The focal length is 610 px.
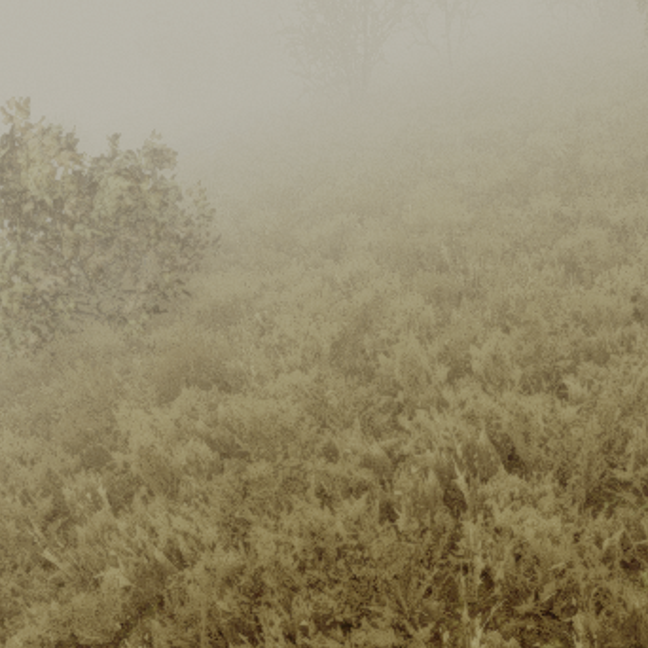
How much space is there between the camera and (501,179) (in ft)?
30.6

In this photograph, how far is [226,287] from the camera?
7.51 metres

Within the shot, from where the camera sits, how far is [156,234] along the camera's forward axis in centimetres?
819

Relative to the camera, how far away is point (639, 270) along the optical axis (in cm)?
596

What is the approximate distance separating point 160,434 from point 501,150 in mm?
9432

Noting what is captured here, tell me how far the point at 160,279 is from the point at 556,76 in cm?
1381

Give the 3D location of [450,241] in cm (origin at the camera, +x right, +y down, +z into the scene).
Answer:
(164, -102, 817)

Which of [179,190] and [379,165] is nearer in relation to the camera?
[179,190]

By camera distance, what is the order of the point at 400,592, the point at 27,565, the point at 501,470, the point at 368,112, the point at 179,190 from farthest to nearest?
the point at 368,112 → the point at 179,190 → the point at 27,565 → the point at 501,470 → the point at 400,592

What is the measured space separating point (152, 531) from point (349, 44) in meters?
23.5

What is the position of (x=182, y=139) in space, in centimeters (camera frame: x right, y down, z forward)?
(-716, -907, 3234)

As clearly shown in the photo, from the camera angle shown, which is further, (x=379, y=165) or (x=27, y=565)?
(x=379, y=165)

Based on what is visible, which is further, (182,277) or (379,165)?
(379,165)

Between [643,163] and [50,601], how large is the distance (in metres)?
9.18

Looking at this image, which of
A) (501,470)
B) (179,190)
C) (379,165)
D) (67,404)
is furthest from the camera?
(379,165)

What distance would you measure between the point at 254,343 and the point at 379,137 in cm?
1054

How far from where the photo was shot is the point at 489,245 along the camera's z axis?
23.1 feet

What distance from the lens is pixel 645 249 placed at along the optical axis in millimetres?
5958

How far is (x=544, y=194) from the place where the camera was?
7853 millimetres

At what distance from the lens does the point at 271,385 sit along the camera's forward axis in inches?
206

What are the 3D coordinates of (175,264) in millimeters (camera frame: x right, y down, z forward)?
(-2114, -789, 8801)

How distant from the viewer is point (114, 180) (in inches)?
313
